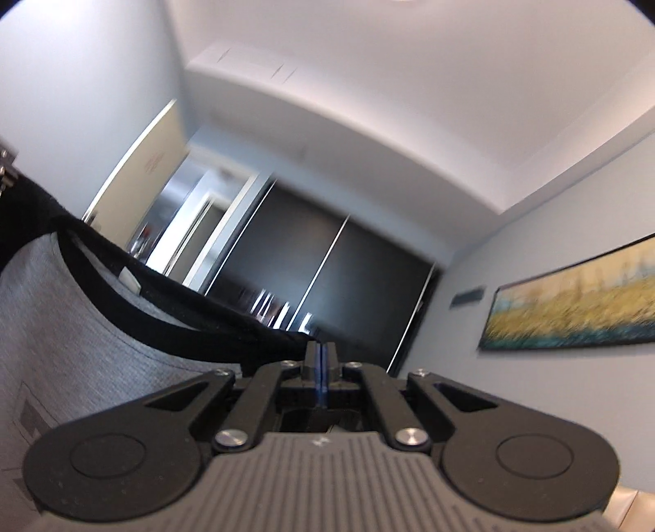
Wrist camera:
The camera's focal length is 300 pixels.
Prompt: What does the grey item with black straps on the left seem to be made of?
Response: Woven fabric

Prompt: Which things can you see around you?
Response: I can see an open door, tall dark panels, a landscape picture, a pale ceiling, grey fabric with black straps and my own gripper.

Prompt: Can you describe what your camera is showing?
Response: My gripper is in the foreground of a tilted, upward view of a room with pale walls, an open door, dark glossy panels, a landscape picture and some grey fabric with black straps.

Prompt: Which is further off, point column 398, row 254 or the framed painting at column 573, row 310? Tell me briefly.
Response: Point column 398, row 254, by depth.

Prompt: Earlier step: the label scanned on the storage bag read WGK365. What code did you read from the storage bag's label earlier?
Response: The label on the storage bag read WGK365.

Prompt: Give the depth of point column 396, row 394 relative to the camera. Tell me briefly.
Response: 0.08 m.

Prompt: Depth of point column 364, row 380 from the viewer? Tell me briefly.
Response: Close to 0.09 m.

